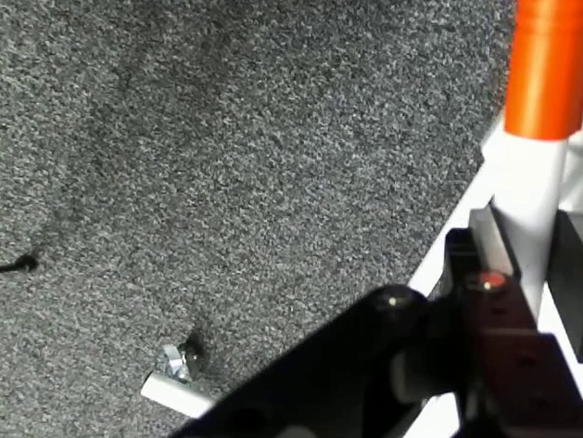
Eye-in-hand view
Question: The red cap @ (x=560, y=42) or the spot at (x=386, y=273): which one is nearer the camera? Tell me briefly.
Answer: The red cap @ (x=560, y=42), it seems.

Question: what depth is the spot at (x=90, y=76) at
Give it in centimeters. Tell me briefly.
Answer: Maybe 99.7 cm.

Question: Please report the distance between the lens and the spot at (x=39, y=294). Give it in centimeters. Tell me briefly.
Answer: 116.5 cm.

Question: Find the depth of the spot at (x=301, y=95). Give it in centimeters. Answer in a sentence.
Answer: It's roughly 94.6 cm from the lens.

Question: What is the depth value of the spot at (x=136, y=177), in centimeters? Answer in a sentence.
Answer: I'd estimate 104.5 cm.

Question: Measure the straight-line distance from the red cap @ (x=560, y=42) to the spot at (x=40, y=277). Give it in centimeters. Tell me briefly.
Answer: Straight line: 112.9 cm.

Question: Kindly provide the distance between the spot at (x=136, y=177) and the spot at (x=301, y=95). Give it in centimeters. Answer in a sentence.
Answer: It's about 30.1 cm.

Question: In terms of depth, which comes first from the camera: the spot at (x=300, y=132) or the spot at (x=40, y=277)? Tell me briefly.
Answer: The spot at (x=300, y=132), I think.

